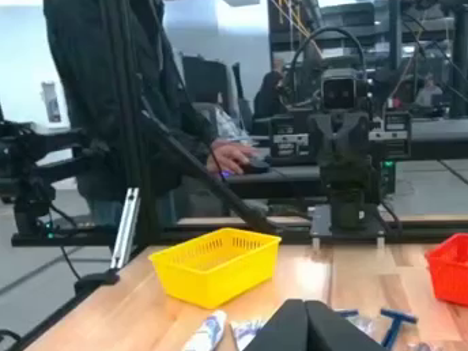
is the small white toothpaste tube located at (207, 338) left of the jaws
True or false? true
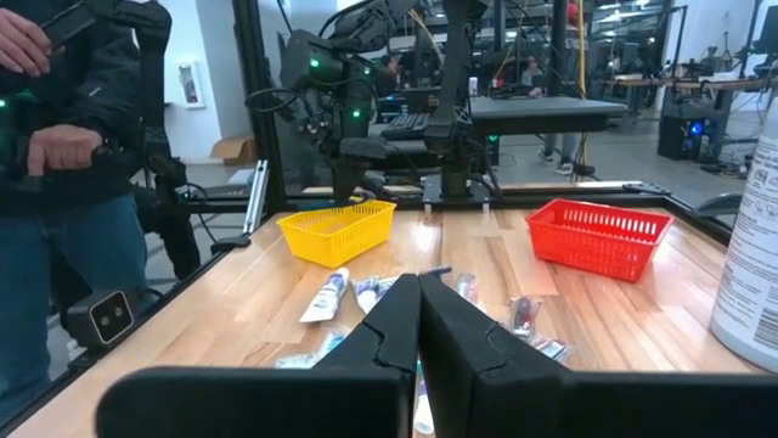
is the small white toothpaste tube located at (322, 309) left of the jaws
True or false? true
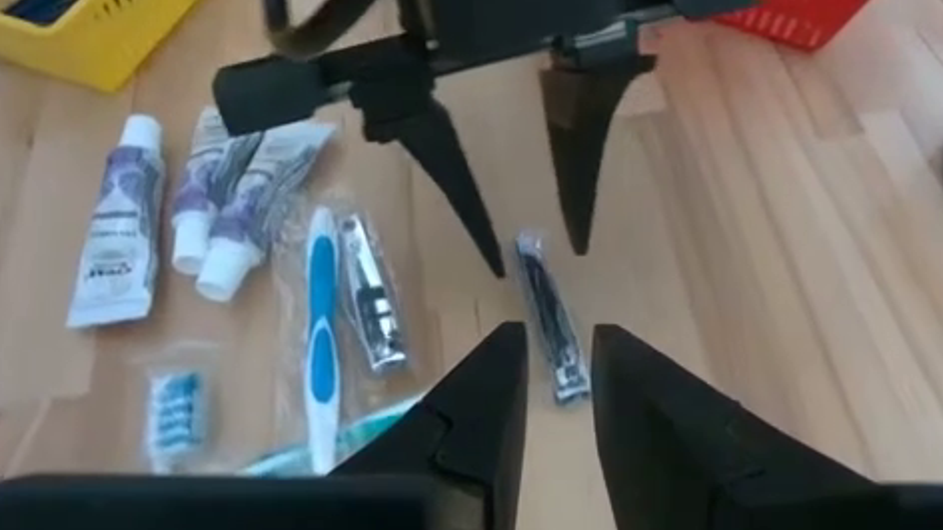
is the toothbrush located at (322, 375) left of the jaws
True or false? true
